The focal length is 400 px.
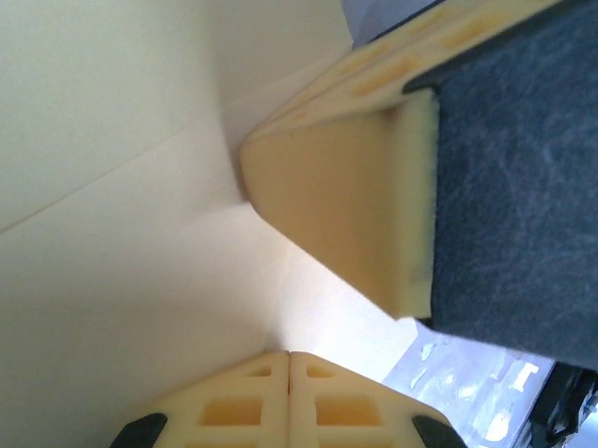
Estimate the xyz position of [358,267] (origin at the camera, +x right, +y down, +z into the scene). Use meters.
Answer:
(0.009, 0.007, 0.060)

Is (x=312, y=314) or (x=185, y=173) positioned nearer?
(x=185, y=173)

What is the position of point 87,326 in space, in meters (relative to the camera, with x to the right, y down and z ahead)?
(-0.034, 0.017, 0.062)

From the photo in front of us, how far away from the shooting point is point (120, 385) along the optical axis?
6.8 centimetres

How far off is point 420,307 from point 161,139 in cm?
4.8

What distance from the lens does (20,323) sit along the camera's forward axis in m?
0.056

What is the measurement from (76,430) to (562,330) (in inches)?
2.99

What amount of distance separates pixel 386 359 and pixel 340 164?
0.301 ft

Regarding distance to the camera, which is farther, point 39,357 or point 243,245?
point 243,245

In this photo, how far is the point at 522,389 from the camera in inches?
9.31

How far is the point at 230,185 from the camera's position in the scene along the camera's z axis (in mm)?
76

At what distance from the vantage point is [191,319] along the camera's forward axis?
7.5 centimetres

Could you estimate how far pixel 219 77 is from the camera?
0.070 meters

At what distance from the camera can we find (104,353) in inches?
2.56

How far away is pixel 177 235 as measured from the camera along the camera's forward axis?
0.230 feet

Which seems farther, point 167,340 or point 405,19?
point 405,19

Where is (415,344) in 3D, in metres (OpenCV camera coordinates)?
(0.040, 0.042, 0.137)

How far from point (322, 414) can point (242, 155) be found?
50 mm

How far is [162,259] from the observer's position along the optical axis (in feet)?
0.226

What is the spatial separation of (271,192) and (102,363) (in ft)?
0.135
